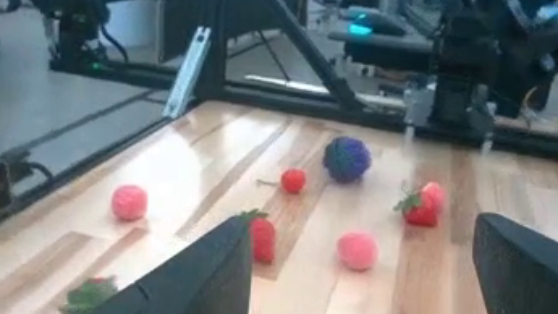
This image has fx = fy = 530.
The range from the camera to the produce is 421 mm.
Width-wise, the produce comes in at 33 mm.
